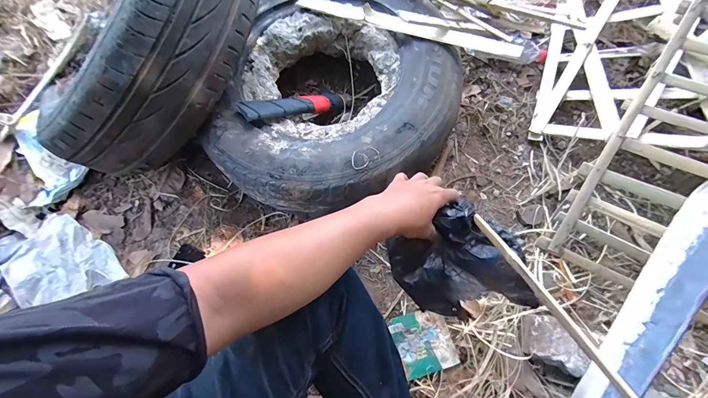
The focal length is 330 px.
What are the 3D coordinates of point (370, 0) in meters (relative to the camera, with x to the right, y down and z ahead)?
(0.038, -0.448, 0.738)

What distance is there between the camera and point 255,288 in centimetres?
30.3

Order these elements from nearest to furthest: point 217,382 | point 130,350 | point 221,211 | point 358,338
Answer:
1. point 130,350
2. point 217,382
3. point 358,338
4. point 221,211

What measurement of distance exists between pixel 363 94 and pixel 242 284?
683 millimetres

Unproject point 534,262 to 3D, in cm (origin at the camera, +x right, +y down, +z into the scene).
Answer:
(38.8, 13.6, 70.5)

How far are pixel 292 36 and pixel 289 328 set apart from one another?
0.665 metres

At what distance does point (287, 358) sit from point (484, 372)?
0.433 m

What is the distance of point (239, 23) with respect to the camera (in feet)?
1.913

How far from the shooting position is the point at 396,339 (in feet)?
2.190

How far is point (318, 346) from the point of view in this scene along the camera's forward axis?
39.1cm

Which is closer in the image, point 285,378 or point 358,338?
point 285,378

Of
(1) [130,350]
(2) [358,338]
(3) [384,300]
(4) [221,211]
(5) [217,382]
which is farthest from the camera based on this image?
(4) [221,211]

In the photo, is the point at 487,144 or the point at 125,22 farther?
the point at 487,144

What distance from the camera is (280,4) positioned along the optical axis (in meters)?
0.776

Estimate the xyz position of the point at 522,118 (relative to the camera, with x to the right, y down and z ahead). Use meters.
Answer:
(0.431, -0.206, 0.838)

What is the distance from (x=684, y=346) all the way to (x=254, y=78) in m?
1.032

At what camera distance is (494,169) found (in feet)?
2.599

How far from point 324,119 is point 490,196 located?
464mm

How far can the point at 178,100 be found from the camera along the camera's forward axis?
0.556m

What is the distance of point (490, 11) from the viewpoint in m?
0.860

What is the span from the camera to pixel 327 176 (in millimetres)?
575

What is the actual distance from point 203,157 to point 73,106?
0.320 m

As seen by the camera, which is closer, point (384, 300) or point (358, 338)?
point (358, 338)
